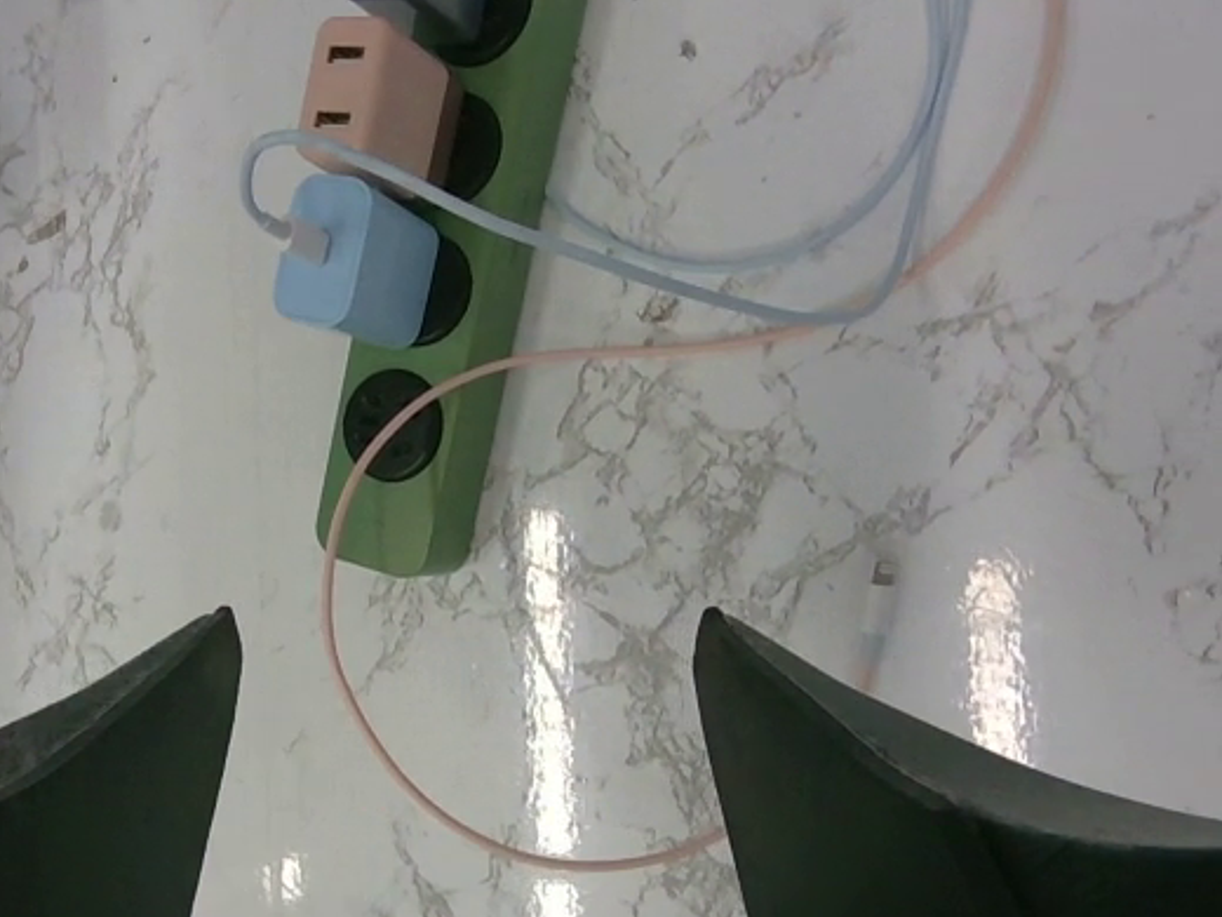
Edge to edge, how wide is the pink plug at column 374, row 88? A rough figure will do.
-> 2 inches
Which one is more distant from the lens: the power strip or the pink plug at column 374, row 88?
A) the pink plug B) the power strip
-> B
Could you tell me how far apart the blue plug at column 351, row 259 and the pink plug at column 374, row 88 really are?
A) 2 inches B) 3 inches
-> A
